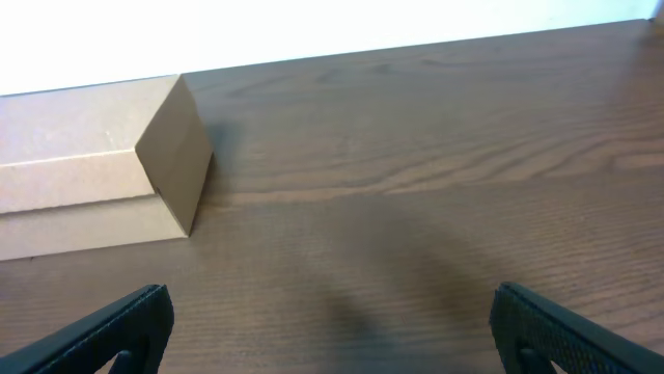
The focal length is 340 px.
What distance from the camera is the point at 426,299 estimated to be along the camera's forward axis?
24.3 centimetres

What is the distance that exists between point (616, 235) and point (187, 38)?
61.3 centimetres

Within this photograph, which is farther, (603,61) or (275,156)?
(603,61)

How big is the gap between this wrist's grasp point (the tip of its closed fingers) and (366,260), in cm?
18.2

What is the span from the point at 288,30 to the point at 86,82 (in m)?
0.375

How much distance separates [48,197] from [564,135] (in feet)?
1.589

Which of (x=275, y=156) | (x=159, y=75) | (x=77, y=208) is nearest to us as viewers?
(x=77, y=208)

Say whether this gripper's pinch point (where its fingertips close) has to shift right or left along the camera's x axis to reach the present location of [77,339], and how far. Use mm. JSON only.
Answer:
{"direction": "left", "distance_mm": 48}

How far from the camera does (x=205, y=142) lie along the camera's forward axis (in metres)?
0.383

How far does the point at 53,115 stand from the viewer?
29.0 centimetres

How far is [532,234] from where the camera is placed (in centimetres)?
27.4

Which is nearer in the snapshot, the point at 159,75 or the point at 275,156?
the point at 275,156

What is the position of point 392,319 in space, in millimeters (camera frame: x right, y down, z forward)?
(44, 93, 234)

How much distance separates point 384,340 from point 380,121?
268mm

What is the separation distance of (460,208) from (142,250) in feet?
0.950

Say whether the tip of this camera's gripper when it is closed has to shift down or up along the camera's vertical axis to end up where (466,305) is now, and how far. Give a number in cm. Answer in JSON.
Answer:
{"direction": "down", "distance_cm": 5.0}

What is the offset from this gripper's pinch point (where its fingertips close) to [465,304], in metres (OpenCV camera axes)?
(0.097, 0.049, 0.142)

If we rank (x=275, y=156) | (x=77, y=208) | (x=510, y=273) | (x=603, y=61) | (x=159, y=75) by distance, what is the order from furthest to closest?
(x=159, y=75)
(x=603, y=61)
(x=275, y=156)
(x=77, y=208)
(x=510, y=273)

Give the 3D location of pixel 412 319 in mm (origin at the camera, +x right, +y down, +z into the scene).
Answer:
(58, 93, 233)

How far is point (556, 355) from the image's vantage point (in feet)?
0.226

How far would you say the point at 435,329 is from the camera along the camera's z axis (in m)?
0.226

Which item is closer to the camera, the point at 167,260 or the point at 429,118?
the point at 167,260

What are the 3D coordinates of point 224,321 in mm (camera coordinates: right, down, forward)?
(-76, 100, 246)

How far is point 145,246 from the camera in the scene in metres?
0.306

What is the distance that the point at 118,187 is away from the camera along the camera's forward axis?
25.1cm

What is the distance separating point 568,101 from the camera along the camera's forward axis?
0.409 m

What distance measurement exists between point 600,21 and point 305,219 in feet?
2.068
